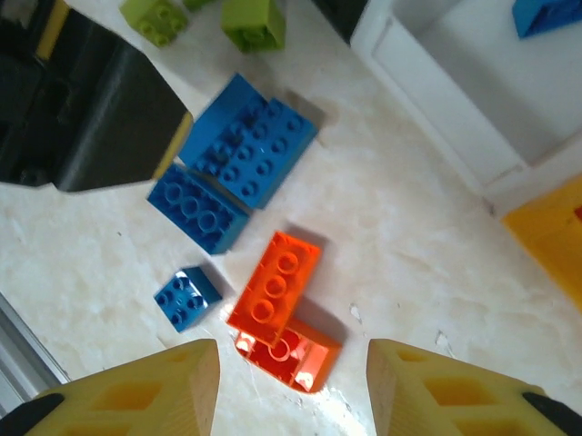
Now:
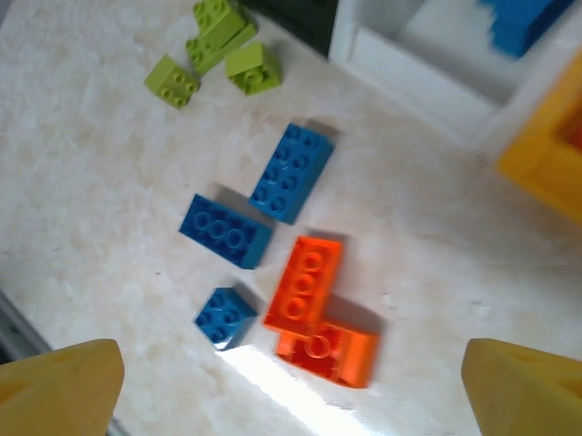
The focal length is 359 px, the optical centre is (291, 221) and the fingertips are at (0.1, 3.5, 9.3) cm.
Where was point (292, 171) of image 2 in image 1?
[269, 154]
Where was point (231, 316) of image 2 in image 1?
[194, 301]
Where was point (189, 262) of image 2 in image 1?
[155, 229]
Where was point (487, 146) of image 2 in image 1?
[498, 197]
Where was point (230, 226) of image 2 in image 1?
[204, 206]
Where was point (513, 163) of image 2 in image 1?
[519, 222]
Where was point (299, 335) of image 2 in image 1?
[262, 340]
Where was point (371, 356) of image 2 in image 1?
[330, 364]
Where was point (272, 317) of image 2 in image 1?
[237, 316]
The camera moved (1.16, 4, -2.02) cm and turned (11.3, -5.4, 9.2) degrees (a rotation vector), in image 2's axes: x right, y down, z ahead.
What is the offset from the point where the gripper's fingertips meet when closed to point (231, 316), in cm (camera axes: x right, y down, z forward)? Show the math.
Match in image 1: (194, 301)
Lens distortion: small
Corrected for the turn = (194, 301) rotated by (-11.3, 5.4, -9.2) degrees = (244, 390)
Shift in y = 390 - 316 = 74 px
Pixels from centre = 390 - 221 = 169 px
Depth = (focal length * move down - pixels from centre * move ahead) / shift = (359 * 4 - 169 * (-2.02)) / 74 = (1436 - (-341.38)) / 74 = 1777.38 / 74 = 24.0 cm
Right of the camera = (x - centre x) * depth / focal length = (231 - 291) * 24.0 / 359 = -4.0 cm
Down from the camera = (y - centre y) * depth / focal length = (316 - 221) * 24.0 / 359 = 6.4 cm
Offset = (right, down, depth) - fingertips = (-4.0, 6.4, 24.0) - (0.1, 3.5, 9.3) = (-4.1, 2.9, 14.7) cm
Is that point where the fingertips would close? no
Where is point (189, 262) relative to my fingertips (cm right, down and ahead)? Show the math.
Match in image 1: (155, 229)
Lens distortion: small
Corrected for the turn = (155, 229) rotated by (-11.3, 5.4, -9.2) degrees = (198, 319)
Shift in y = 319 - 262 = 57 px
Pixels from centre = 319 - 221 = 98 px
Depth = (focal length * move down - pixels from centre * move ahead) / shift = (359 * 4 - 98 * (-2.02)) / 57 = (1436 - (-197.96)) / 57 = 1633.96 / 57 = 28.7 cm
Right of the camera = (x - centre x) * depth / focal length = (189 - 291) * 28.7 / 359 = -8.2 cm
Down from the camera = (y - centre y) * depth / focal length = (262 - 221) * 28.7 / 359 = 3.3 cm
Offset = (right, down, depth) - fingertips = (-8.2, 3.3, 28.7) - (0.1, 3.5, 9.3) = (-8.3, -0.2, 19.4) cm
Is that point where the fingertips would close? no
